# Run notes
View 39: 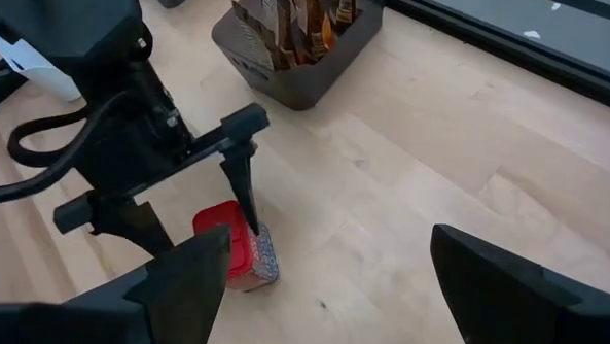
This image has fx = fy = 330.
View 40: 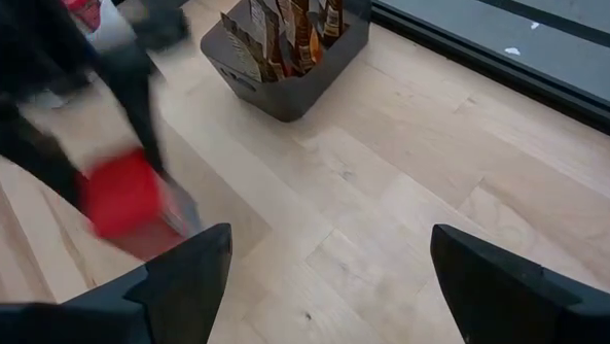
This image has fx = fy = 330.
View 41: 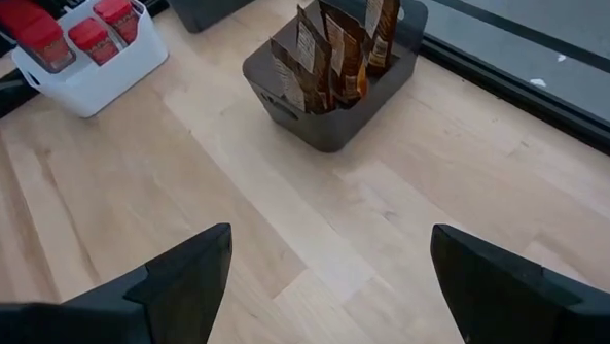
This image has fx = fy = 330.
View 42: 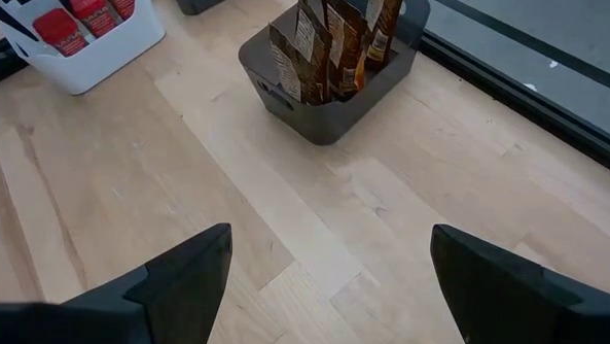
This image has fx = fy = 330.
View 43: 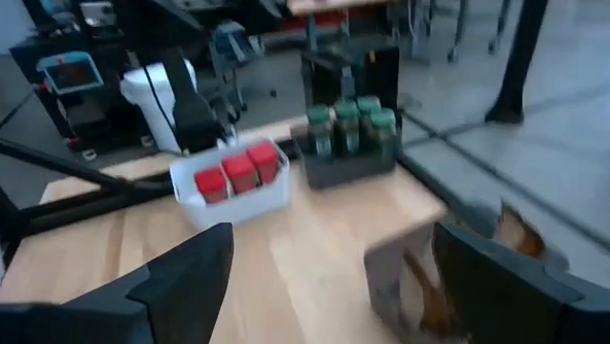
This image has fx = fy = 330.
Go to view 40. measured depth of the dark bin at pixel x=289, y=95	0.369 meters
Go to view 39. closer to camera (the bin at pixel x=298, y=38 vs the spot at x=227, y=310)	The spot at x=227, y=310
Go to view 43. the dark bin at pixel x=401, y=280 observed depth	0.356 meters
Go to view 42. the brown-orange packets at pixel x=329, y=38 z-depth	0.309 meters
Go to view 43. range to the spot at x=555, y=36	3.752 meters
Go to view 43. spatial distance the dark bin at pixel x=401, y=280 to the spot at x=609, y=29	4.958 meters
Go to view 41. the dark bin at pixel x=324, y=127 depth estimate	0.348 meters
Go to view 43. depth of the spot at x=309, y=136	0.665 meters
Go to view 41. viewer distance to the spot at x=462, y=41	1.567 meters
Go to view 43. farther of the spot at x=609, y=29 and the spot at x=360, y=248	The spot at x=609, y=29
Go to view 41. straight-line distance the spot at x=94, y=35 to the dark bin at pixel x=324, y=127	0.381 meters
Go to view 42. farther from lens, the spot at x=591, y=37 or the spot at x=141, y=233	The spot at x=591, y=37
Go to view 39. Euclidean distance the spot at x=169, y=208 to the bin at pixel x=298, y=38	0.255 meters
